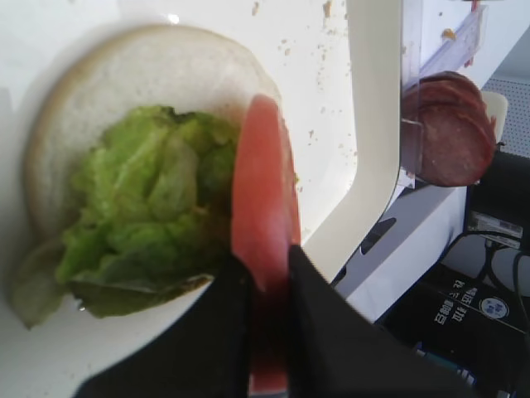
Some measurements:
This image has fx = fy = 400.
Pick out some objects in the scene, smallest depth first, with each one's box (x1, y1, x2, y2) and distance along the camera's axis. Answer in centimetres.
1. green lettuce: [12, 106, 238, 325]; 10.1 cm
2. round white bread: [25, 25, 280, 240]; 11.8 cm
3. white tray: [0, 0, 401, 398]; 20.8 cm
4. sliced salami: [418, 104, 495, 187]; 23.2 cm
5. sliced salami: [402, 80, 484, 114]; 23.4 cm
6. sliced salami: [421, 71, 482, 100]; 23.9 cm
7. clear plastic container: [398, 0, 422, 187]; 24.5 cm
8. clear plastic container: [419, 6, 487, 77]; 32.1 cm

